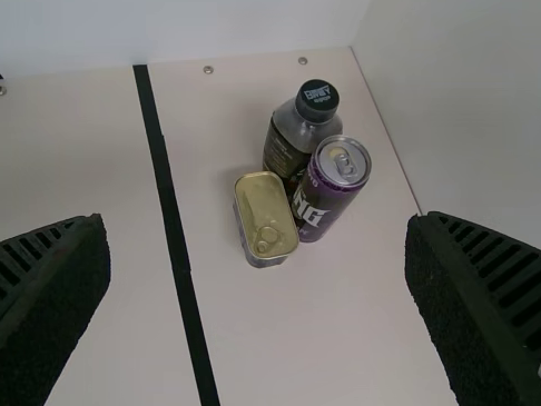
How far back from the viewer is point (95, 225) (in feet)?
0.34

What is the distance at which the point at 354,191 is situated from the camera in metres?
0.40

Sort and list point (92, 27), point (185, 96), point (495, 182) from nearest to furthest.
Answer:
1. point (495, 182)
2. point (92, 27)
3. point (185, 96)

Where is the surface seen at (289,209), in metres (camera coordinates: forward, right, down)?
(0.484, 0.022, 0.007)

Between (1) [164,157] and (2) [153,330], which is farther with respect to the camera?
(1) [164,157]

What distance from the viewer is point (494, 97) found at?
1.375 feet

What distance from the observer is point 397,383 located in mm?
473

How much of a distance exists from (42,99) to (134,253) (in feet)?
0.77

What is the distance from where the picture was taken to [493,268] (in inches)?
3.41

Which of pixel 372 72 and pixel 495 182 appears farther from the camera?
pixel 372 72

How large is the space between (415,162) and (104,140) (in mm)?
393

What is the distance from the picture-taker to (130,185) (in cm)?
52.0

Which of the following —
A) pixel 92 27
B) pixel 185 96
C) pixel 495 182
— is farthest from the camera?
pixel 185 96

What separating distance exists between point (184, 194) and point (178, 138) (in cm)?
7.8

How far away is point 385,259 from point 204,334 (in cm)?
23.1

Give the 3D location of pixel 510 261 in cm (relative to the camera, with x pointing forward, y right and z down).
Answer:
(8.5, 4.8, 1.2)

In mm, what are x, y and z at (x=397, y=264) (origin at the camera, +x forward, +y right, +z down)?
(532, 157, 75)

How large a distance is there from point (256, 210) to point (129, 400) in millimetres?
225

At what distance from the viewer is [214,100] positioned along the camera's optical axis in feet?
1.92

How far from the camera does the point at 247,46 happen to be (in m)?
0.61

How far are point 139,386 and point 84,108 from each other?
0.34 meters

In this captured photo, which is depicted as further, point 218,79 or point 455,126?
point 218,79

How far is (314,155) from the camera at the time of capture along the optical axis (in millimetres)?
404
